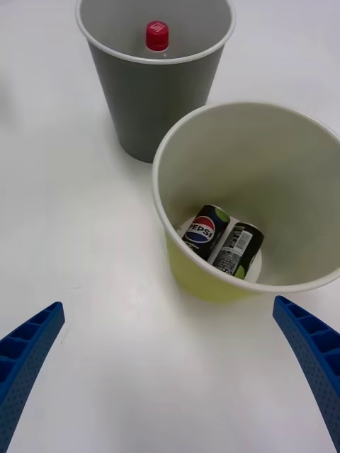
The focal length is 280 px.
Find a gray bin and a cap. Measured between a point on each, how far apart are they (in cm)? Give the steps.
Gray bin: pixel (134, 106), depth: about 39.5 cm
Cap: pixel (157, 35), depth: about 36.1 cm
Offset across the image: about 8.7 cm
Depth offset = 39.5 - 36.1 = 3.4 cm
Total distance = sqrt(offset across the image^2 + depth offset^2) = sqrt(8.7^2 + 3.4^2) = 9.3 cm
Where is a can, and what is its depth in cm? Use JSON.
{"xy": [239, 250], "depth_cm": 39.4}
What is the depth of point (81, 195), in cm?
49.2
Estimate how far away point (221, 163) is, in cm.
37.4
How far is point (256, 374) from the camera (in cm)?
39.8
